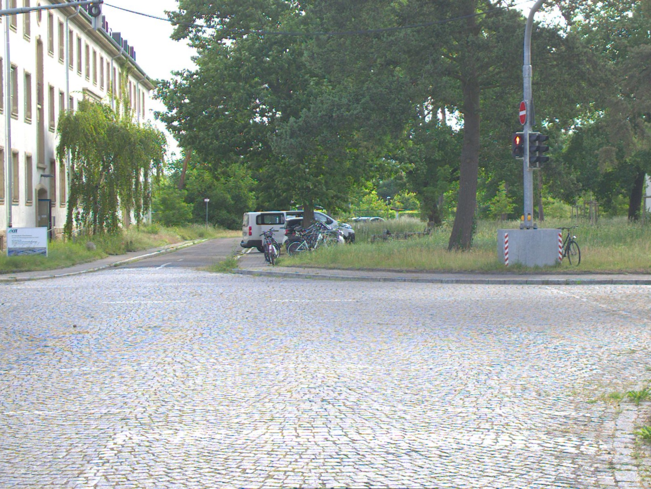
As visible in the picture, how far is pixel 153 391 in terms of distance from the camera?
1201 centimetres

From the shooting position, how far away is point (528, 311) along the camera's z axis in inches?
856

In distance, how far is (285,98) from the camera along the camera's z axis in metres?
51.3

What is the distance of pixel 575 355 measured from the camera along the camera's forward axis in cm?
1522

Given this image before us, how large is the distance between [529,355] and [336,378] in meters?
3.06

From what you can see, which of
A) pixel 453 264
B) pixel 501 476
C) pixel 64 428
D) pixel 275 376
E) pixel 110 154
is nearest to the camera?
pixel 501 476

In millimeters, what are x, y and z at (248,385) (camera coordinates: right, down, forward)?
(-676, 1229, 12244)

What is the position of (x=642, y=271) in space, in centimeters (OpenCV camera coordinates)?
(754, 63, 3311)

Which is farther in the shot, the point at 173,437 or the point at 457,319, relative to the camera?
the point at 457,319

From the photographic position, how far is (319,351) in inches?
605

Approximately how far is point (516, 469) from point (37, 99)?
5243 centimetres

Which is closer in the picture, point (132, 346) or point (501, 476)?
point (501, 476)

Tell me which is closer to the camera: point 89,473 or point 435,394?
point 89,473

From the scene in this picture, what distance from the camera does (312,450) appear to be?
29.6 ft

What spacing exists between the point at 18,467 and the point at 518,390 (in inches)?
204

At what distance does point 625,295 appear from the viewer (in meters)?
25.6

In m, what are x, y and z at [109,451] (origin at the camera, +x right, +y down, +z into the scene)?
(-1.39, 1.33, 9.02)

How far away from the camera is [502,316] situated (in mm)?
20957

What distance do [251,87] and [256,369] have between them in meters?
38.9

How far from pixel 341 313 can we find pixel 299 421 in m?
11.5

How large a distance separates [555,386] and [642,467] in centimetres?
394

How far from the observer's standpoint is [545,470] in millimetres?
8539

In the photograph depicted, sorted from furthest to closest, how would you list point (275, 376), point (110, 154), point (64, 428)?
point (110, 154), point (275, 376), point (64, 428)
